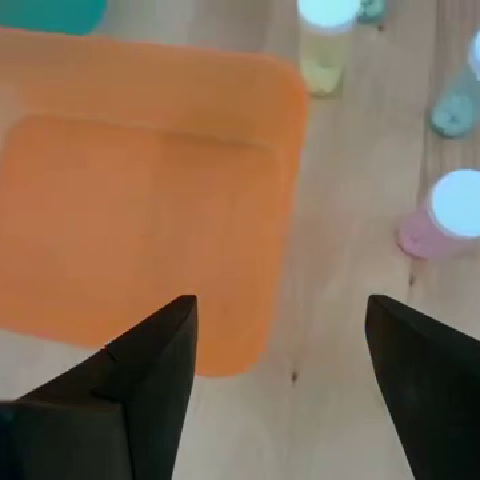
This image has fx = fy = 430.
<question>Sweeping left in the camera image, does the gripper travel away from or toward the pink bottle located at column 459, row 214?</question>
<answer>away from</answer>
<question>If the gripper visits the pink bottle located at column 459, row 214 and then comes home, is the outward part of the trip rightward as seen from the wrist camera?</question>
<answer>yes</answer>
